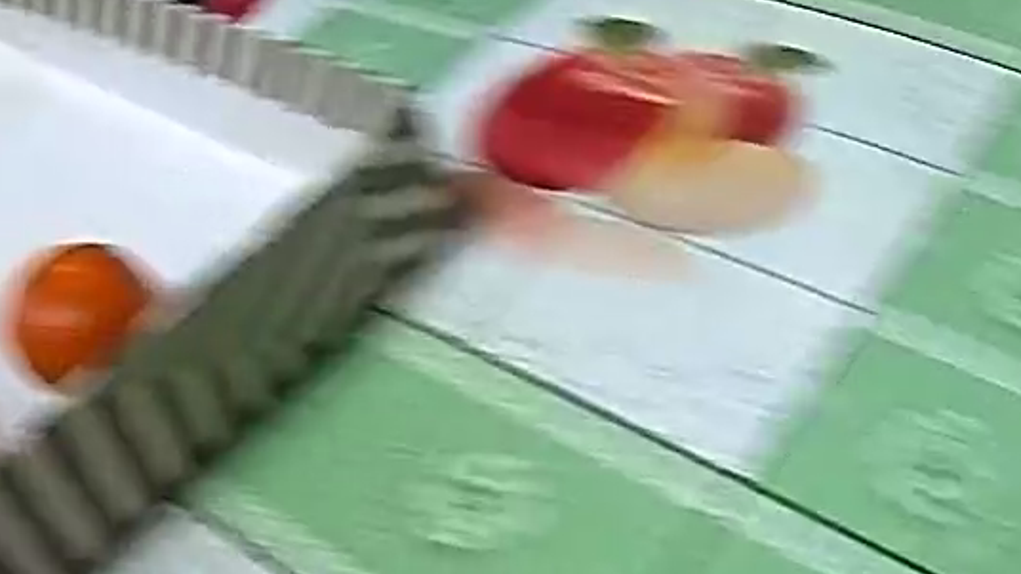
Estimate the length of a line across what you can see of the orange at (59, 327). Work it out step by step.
Real span ≈ 3.0 cm
Edge pixels: (28, 369), (116, 252)
Span in the image = √((116 − 28)² + (369 − 252)²) = 146 px
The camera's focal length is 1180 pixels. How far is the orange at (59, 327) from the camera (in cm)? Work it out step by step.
Depth = focal length × real span ÷ span in the image = 1180 × 3.0 ÷ 146 = 24.2 cm
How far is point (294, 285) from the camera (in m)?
0.225
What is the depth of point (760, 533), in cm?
19.2
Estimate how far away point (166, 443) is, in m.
0.218
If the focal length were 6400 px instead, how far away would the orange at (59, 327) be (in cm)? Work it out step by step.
Depth = focal length × real span ÷ span in the image = 6400 × 3.0 ÷ 146 = 131.5 cm
